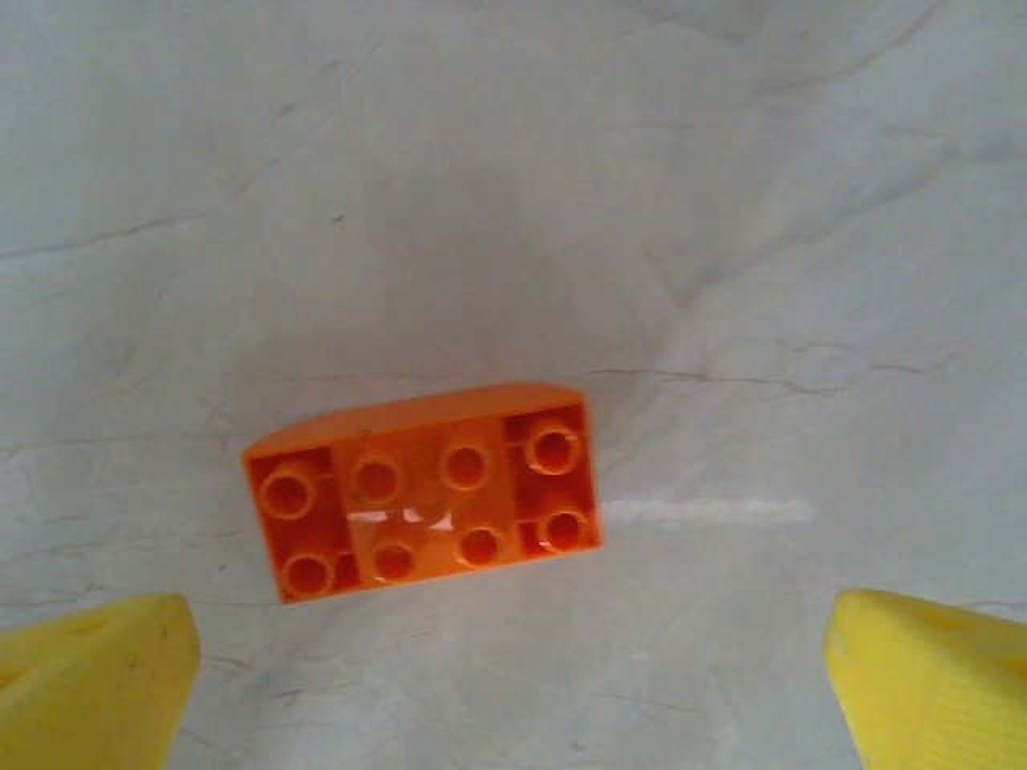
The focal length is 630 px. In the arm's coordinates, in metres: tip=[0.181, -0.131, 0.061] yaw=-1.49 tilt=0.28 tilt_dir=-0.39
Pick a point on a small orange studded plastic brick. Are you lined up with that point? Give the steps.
Small orange studded plastic brick: pixel (426, 514)
Spot straight below the gripper: (491, 548)
Error right in the picture ≈ -0.012 m
Error up in the picture ≈ 0.006 m
Picture right, in the arm's axes = (cos(yaw), sin(yaw)) = (cos(-1.49), sin(-1.49)) = (0.081, -0.997)
Picture up, in the arm's axes = (-sin(yaw), cos(yaw)) = (0.997, 0.081)
Move = error right × picture right + error up × picture up = -0.012 × (0.081, -0.997) + 0.006 × (0.997, 0.081) = (0.005, 0.012) m
Target = tip + move = (0.181, -0.131) + (0.005, 0.012) = (0.186, -0.119) m
Distance to move = √(0.005² + 0.012²) = 0.013 m
Lined up (within 0.02 m)? 0.013 < 0.02, so yes
